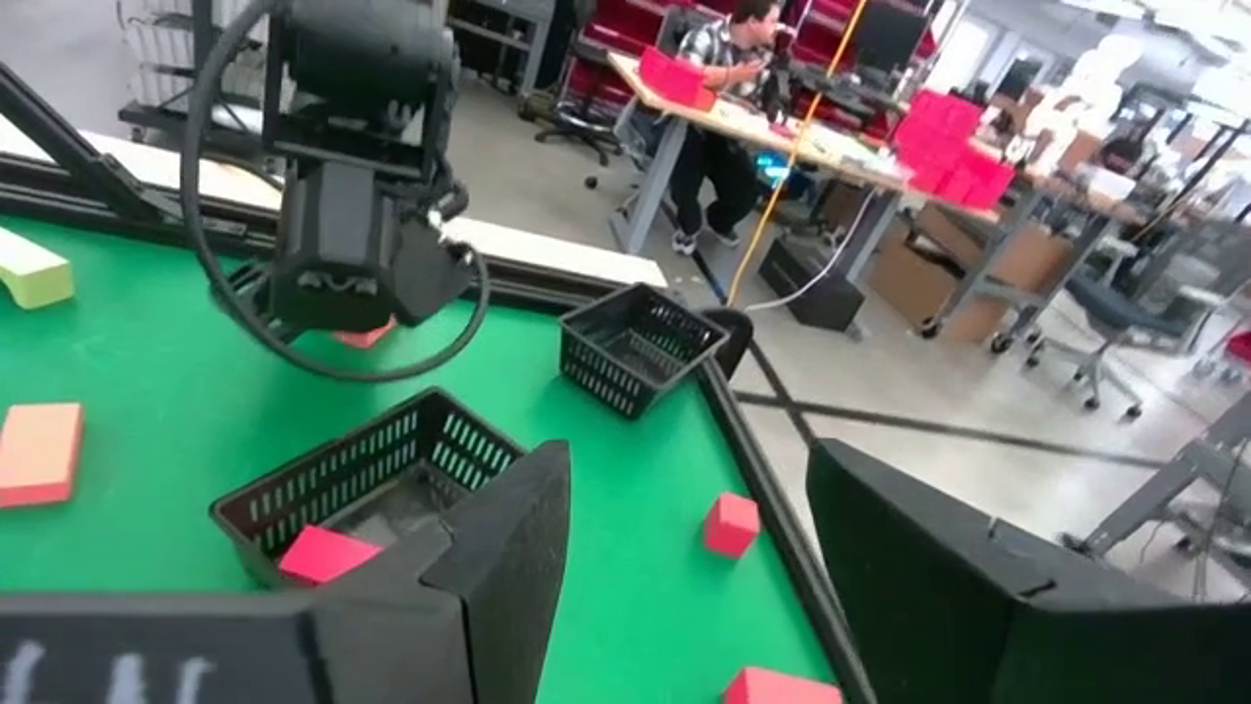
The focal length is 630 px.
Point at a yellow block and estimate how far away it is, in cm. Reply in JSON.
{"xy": [36, 276], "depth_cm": 41.0}
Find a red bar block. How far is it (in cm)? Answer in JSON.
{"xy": [327, 554], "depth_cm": 33.2}
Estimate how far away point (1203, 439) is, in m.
2.07
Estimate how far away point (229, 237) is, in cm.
53.0
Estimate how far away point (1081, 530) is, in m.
2.39
